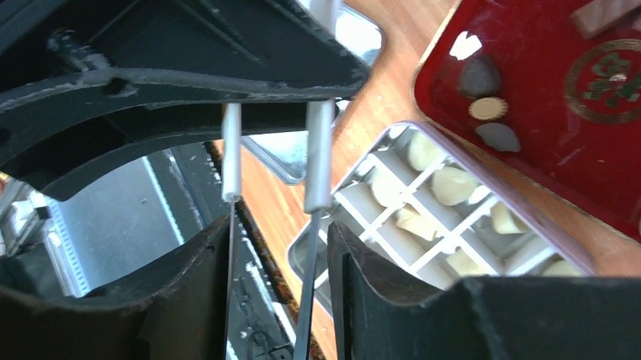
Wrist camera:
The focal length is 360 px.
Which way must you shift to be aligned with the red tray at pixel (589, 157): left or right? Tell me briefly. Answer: Right, I think.
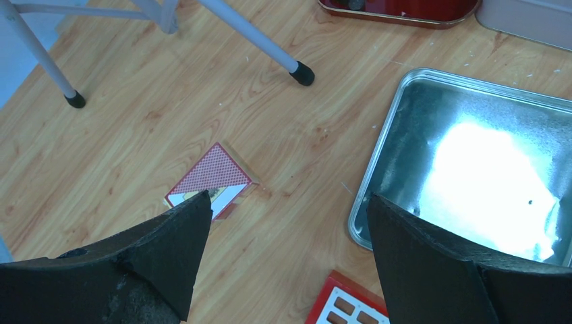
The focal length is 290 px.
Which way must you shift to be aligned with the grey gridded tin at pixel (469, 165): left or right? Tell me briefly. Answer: Right, I think.
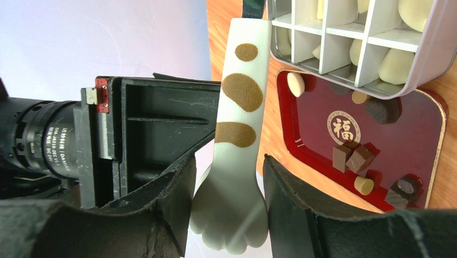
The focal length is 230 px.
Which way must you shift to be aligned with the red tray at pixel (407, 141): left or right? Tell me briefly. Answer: Right, I think.
